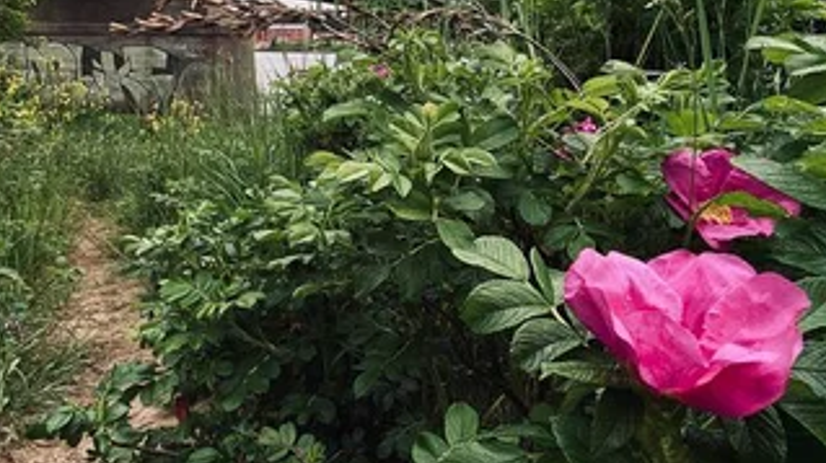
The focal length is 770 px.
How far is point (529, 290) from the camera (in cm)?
30.9
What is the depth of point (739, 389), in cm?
24.0
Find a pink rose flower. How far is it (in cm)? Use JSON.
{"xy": [692, 324], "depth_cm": 25.9}
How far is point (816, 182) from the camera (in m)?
0.296
